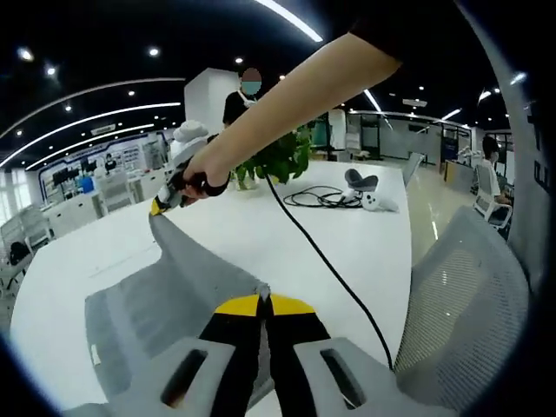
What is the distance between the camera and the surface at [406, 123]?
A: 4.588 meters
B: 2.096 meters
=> A
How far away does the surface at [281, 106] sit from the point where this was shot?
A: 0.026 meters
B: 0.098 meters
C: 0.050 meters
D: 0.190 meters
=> D
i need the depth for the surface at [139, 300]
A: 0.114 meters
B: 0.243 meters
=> B
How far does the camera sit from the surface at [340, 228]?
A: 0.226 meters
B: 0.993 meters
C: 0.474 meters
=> C
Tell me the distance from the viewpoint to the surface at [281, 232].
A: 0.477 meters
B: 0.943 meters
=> A
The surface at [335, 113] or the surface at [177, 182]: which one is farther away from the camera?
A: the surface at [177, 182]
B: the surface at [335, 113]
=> B
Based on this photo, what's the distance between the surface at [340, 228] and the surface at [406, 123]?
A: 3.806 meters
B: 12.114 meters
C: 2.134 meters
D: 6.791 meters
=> D
